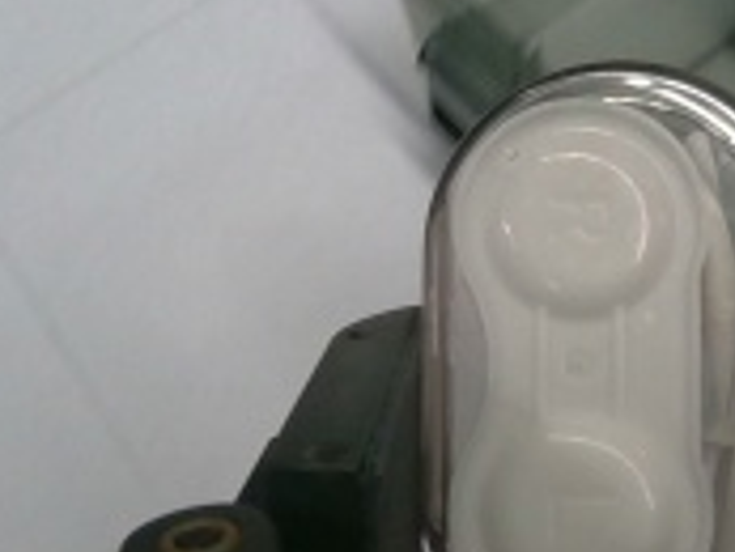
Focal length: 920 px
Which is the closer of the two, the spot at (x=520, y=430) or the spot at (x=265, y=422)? Looks like the spot at (x=520, y=430).
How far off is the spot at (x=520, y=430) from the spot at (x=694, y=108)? Just about 3 cm.
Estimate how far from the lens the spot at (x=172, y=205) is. The depth is 22 cm.
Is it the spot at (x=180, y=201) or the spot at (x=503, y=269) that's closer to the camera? The spot at (x=503, y=269).
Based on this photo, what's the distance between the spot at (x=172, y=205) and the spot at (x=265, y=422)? That's roughly 6 cm.
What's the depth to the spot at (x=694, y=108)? The spot at (x=694, y=108) sits about 8 cm away.
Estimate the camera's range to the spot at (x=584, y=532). Roughly 8 cm.
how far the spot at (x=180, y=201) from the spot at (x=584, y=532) Roughly 16 cm in a straight line.
